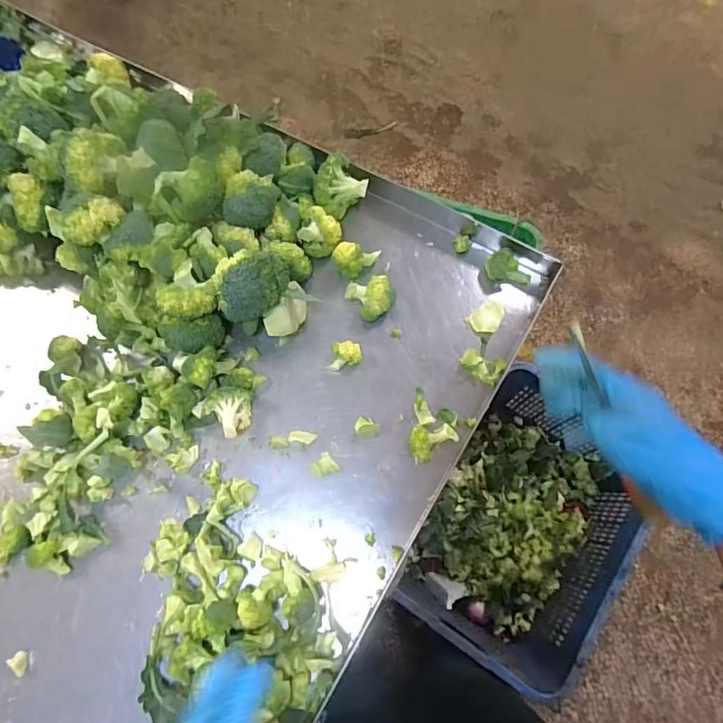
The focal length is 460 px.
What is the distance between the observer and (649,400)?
1.141ft

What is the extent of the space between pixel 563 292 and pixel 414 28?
116.7cm

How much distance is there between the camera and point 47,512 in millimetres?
460

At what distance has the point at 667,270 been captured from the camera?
4.588 ft

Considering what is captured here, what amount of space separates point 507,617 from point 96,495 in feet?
3.23

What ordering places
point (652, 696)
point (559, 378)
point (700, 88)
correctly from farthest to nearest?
point (700, 88) → point (652, 696) → point (559, 378)

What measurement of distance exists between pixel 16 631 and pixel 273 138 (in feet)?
1.88

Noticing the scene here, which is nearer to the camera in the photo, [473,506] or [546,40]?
[473,506]

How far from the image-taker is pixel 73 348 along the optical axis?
0.51m

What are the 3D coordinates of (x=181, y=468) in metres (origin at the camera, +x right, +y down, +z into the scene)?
(-0.185, 0.110, 0.473)

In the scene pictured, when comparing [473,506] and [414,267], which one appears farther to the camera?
[473,506]

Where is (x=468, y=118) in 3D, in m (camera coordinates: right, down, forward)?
(0.373, -0.844, 1.594)

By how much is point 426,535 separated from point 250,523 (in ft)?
2.48

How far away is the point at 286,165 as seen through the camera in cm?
54.3

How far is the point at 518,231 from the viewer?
115.6 cm

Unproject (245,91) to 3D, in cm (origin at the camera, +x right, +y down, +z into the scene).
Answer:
(-42.2, -98.2, 167.3)

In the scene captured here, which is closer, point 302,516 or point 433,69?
point 302,516

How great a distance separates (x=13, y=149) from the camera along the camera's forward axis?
0.48 m

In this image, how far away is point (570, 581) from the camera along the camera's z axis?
41.70 inches

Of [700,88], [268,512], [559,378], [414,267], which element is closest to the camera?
[559,378]

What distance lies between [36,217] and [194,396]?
25.0 cm

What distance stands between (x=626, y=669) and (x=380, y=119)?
1.75 meters

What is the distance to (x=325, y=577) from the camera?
1.424 feet
